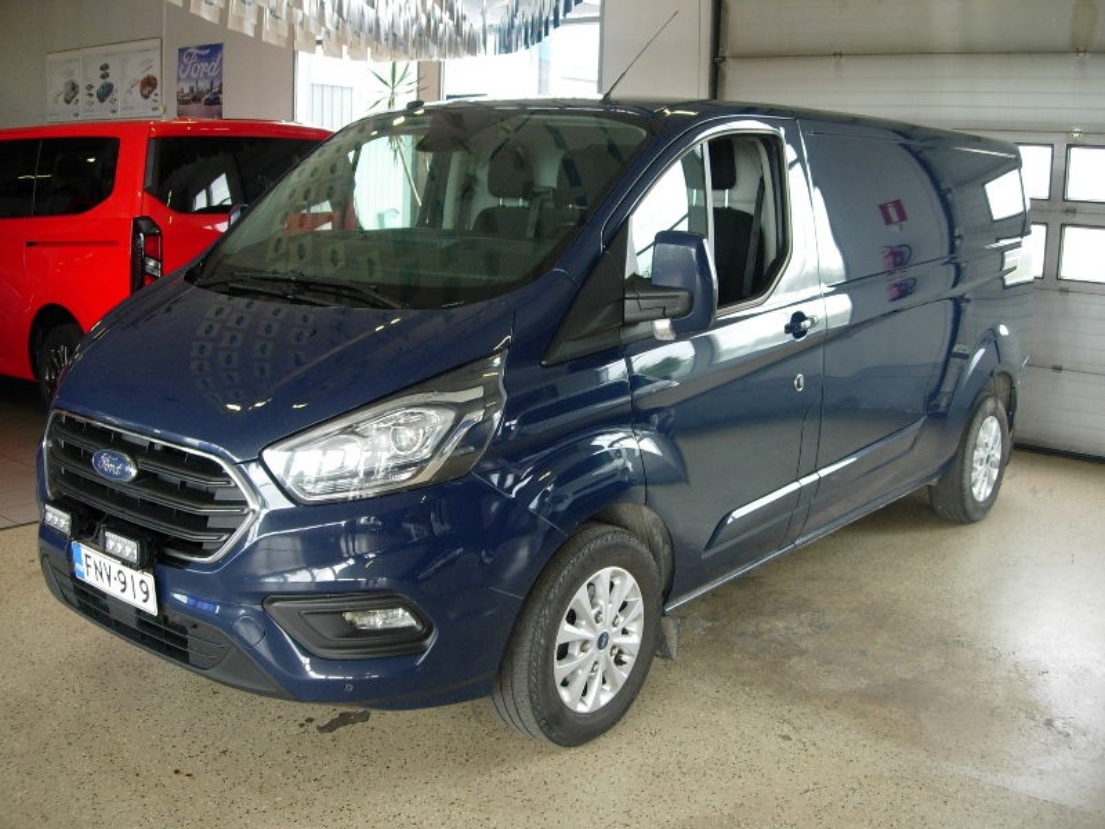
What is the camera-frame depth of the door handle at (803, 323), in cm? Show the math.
Edges: (811, 315), (796, 339)
Actual size across the view ≈ 10.1 cm
Size in the image = √((811 - 796)² + (339 - 315)²) = 28 px
Focal length ≈ 1210 px
Distance from the camera = focal length · actual size / size in the image = 1210 · 10.1 / 28 = 436.5 cm
